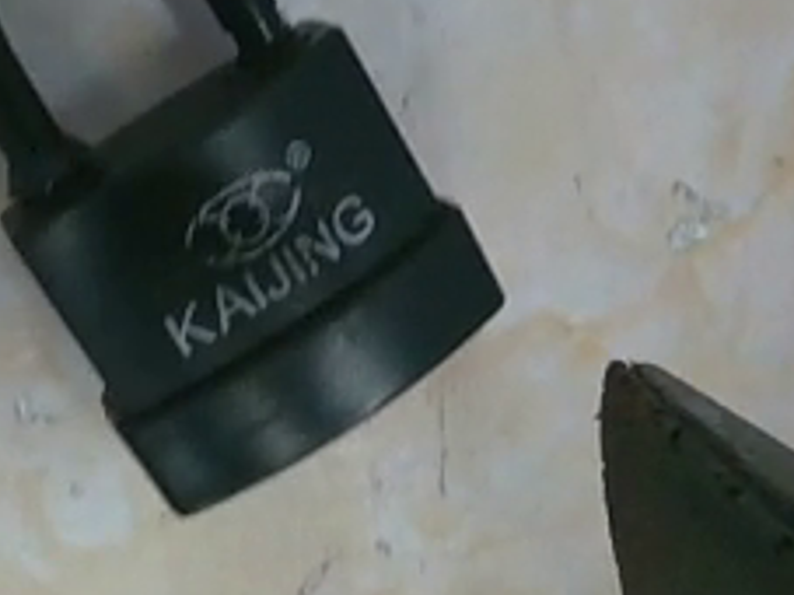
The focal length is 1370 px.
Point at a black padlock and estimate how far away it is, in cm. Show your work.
Position in the image: (253, 260)
Endpoints: (14, 242), (340, 31)
Span in the image = sqrt((340 - 14)^2 + (242 - 31)^2) = 388 px
Actual span: about 5.1 cm
Distance from the camera = focal length * actual span / span in the image = 1370 * 5.1 / 388 = 18.0 cm
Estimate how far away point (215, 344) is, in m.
0.182
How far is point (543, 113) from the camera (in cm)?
21.7
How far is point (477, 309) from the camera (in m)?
0.192
